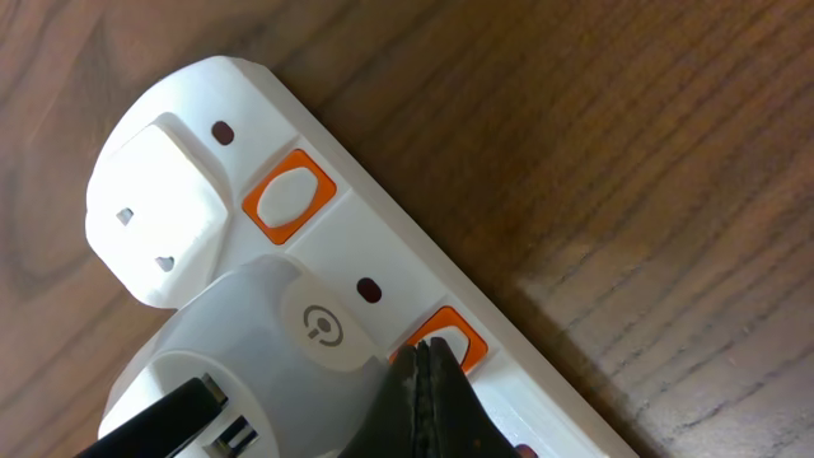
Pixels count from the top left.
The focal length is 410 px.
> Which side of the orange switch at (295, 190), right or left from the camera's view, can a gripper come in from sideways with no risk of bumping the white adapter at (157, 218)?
Right.
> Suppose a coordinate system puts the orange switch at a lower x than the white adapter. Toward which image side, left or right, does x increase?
Left.
